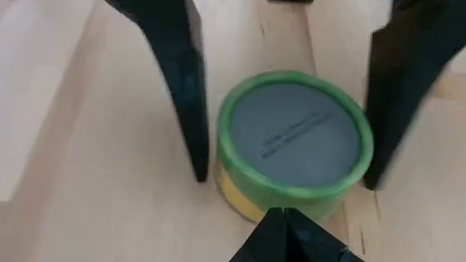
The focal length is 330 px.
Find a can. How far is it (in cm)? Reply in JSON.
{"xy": [294, 144], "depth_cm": 12.8}
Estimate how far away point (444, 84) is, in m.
0.20
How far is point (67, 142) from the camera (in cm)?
15.0
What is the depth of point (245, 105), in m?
0.14
